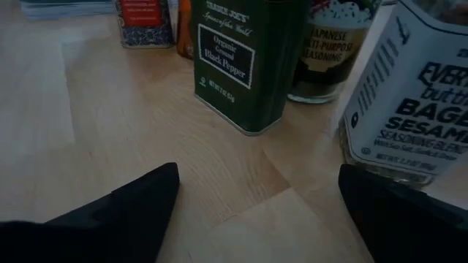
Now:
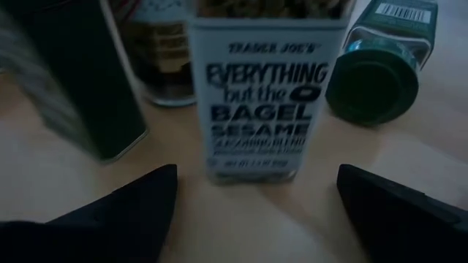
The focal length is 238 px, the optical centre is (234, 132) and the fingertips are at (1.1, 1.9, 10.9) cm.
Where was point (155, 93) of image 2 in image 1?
[291, 88]
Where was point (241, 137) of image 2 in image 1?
[410, 133]
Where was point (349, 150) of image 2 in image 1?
out of view
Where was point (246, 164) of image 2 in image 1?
[396, 159]
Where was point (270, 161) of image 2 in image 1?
[420, 162]
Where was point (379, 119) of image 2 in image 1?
out of view
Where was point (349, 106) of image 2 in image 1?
out of view
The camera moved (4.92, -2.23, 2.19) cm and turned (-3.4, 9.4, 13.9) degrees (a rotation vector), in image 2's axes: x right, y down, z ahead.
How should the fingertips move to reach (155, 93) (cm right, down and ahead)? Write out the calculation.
In image 1: (291, 88)
Lens distortion: small
Corrected for the turn = (291, 88) rotated by (3.4, -9.4, -13.9) degrees = (238, 67)
Shift in x = 238 − 155 = 83 px
Pixels from centre = 238 − 234 = 4 px
Depth = (focal length × move right − pixels from centre × move ahead) / shift = (238 × 4.92 − 4 × 2.19) / 83 = (1170.96 − 8.76) / 83 = 1162.2 / 83 = 14.0 cm
Right of the camera = (x − centre x) × depth / focal length = (155 − 234) × 14.0 / 238 = -4.6 cm
Down from the camera = (y − centre y) × depth / focal length = (93 − 132) × 14.0 / 238 = -2.3 cm
Offset = (right, down, depth) − fingertips = (-4.6, -2.3, 14.0) − (1.1, 1.9, 10.9) = (-5.7, -4.2, 3.1) cm
Would closing now pinch that exact spot? no
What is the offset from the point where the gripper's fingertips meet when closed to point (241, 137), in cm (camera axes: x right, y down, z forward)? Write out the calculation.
In image 1: (410, 133)
Lens distortion: small
Corrected for the turn = (410, 133) rotated by (3.4, -9.4, -13.9) degrees = (351, 85)
Shift in x = 351 − 241 = 110 px
Pixels from centre = 351 − 234 = 117 px
Depth = (focal length × move right − pixels from centre × move ahead) / shift = (238 × 4.92 − 117 × 2.19) / 110 = (1170.96 − 256.23) / 110 = 914.73 / 110 = 8.3 cm
Right of the camera = (x − centre x) × depth / focal length = (241 − 234) × 8.3 / 238 = 0.2 cm
Down from the camera = (y − centre y) × depth / focal length = (137 − 132) × 8.3 / 238 = 0.2 cm
Offset = (right, down, depth) − fingertips = (0.2, 0.2, 8.3) − (1.1, 1.9, 10.9) = (-0.9, -1.7, -2.6) cm
Would closing now pinch that exact spot? no
